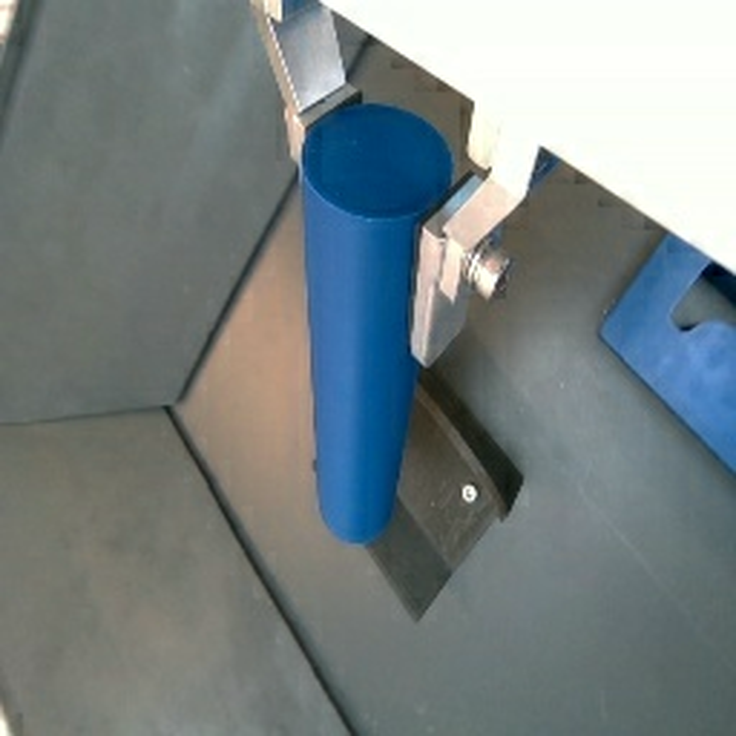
the surface at 286,559 depth beyond the surface at 651,596:
12.9 centimetres.
range to the surface at 205,470:
46.5 centimetres.
the surface at 340,403 camera range:
15.8 centimetres.
range to the surface at 559,398:
31.1 centimetres.
depth reading for the surface at 383,107:
13.2 centimetres.
the surface at 493,392 distance to camera:
33.2 centimetres.
estimated 3D distance, the surface at 383,107 to the surface at 340,403:
7.3 centimetres.
